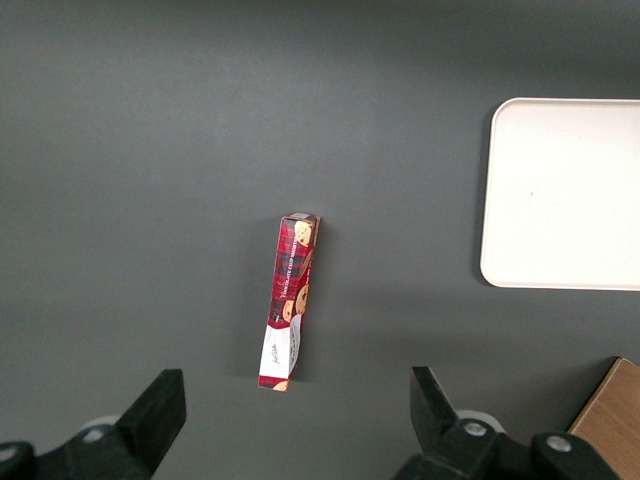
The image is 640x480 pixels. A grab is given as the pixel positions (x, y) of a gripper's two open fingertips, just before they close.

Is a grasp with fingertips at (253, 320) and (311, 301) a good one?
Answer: Yes

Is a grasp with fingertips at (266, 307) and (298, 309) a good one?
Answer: Yes

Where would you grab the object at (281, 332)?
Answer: [[265, 299], [302, 305]]

